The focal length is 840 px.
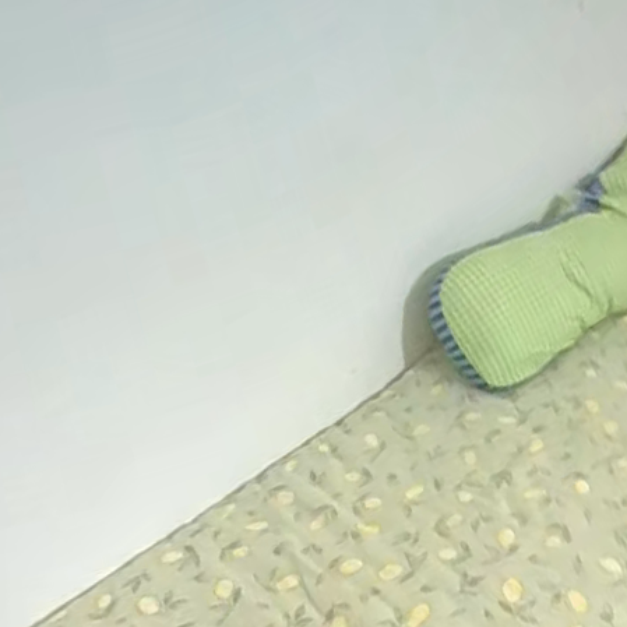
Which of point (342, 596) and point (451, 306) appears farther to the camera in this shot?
point (451, 306)

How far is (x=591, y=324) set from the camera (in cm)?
116.6

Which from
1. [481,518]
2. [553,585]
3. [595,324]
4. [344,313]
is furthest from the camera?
[595,324]

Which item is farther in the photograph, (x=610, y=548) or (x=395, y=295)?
(x=395, y=295)

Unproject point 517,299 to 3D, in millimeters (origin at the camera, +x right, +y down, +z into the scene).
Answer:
(281, -19, 1144)

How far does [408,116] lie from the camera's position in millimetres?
899

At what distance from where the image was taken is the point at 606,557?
0.847 metres

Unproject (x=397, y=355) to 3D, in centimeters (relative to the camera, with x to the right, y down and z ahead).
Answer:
(12.1, 6.1, 120.1)

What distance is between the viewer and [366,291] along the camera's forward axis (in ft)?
3.484

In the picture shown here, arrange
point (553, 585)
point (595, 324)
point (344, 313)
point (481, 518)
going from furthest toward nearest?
point (595, 324)
point (344, 313)
point (481, 518)
point (553, 585)

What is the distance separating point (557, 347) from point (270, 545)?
1.620 ft

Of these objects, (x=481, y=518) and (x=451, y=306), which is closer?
(x=481, y=518)

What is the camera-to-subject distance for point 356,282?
103.4cm

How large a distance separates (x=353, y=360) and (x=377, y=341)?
4.3cm

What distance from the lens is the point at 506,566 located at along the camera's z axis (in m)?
0.862

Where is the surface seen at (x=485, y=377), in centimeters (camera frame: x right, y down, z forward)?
(23.3, 8.7, 112.4)

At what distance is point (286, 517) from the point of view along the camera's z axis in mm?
977

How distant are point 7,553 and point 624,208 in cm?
92.7

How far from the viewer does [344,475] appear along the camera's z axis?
40.32 inches

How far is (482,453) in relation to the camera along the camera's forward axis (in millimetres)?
1013

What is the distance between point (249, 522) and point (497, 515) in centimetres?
28.9

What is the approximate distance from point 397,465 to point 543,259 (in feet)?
1.198
